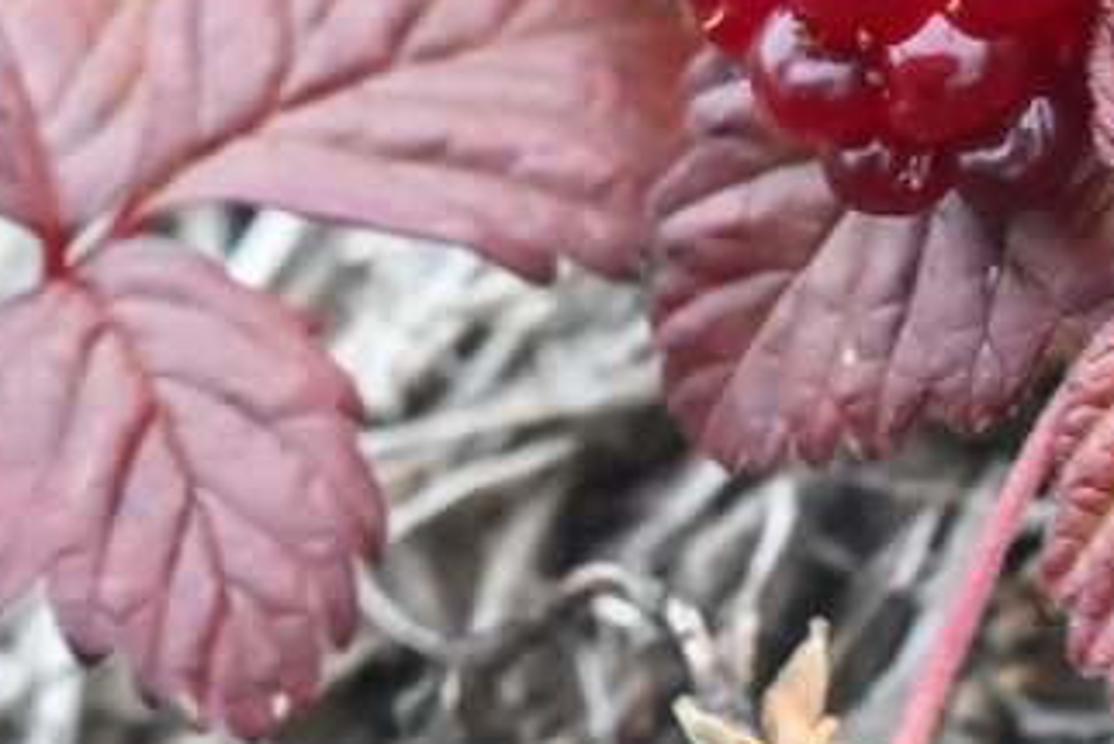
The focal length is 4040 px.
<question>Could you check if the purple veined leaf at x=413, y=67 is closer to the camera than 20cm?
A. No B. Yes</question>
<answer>B. Yes</answer>
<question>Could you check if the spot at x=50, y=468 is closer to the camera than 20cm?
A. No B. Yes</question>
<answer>B. Yes</answer>
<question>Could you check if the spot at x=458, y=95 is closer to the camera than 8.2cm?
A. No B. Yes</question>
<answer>A. No</answer>
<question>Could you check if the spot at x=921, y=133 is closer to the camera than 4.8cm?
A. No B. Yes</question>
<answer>A. No</answer>
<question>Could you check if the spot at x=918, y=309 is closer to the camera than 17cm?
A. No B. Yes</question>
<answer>B. Yes</answer>
